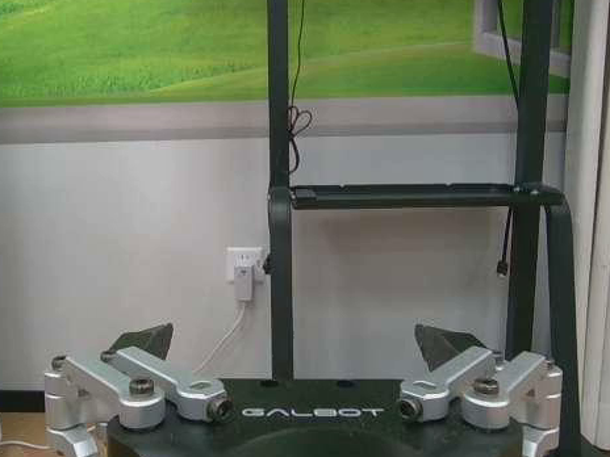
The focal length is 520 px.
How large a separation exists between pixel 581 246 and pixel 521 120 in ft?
0.944

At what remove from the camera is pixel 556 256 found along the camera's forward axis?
975 mm

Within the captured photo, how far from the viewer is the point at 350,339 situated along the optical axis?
1.266m

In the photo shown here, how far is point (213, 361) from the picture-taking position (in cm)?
127.1

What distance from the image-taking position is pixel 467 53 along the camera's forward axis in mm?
1150

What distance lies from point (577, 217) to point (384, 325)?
0.480 m

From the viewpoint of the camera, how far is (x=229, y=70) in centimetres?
114.4

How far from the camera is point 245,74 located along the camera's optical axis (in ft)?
3.761

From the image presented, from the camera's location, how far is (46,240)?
1.208 metres

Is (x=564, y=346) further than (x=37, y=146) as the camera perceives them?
No

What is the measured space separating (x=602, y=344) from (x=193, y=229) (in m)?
0.919

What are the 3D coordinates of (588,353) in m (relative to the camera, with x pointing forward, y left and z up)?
(1.124, -0.593, -0.263)

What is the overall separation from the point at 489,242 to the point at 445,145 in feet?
0.829

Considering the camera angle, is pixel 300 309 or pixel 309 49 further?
pixel 300 309

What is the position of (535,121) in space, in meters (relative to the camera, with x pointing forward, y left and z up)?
(1.062, -0.463, 0.217)

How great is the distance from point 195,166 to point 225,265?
0.247 metres

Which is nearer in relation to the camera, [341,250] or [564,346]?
[564,346]

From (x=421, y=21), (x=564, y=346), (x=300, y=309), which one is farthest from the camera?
(x=300, y=309)

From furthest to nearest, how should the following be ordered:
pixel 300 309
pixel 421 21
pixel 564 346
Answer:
pixel 300 309, pixel 421 21, pixel 564 346

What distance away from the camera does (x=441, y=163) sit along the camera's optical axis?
1196 millimetres

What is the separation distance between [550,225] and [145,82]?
0.895 metres

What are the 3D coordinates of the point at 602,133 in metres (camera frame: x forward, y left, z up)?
(1.066, -0.596, 0.192)

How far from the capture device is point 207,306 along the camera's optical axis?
4.083ft
